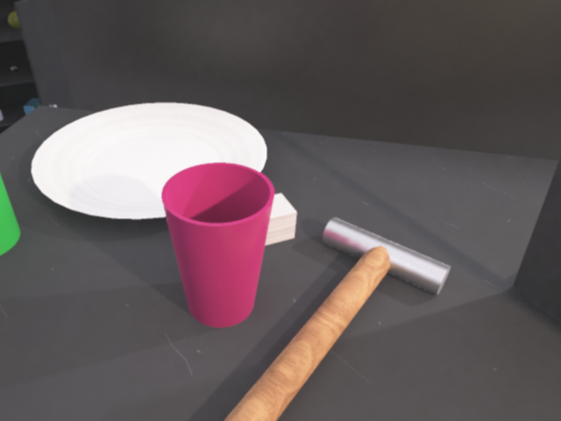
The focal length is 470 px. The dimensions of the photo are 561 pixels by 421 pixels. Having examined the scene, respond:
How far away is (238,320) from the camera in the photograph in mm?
368

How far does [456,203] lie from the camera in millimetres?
525

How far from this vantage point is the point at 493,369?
35.3 centimetres

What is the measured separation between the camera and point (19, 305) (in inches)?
14.52

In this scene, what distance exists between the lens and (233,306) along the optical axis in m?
0.352

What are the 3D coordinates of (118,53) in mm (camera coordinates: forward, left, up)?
(722, 257, 248)

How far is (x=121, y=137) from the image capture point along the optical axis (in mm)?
596

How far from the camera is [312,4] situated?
2.113ft

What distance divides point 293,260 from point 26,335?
0.230m

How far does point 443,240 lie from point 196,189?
25.7cm

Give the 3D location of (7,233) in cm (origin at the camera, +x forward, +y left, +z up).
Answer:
(41.5, 25.3, -2.2)

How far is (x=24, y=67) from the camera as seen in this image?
75.65 inches

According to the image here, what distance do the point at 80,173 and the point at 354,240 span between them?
319 mm

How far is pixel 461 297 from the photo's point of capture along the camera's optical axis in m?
0.410

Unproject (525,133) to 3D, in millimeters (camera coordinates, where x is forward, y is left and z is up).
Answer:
(711, -357, 112)

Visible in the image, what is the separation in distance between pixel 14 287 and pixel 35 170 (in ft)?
0.513
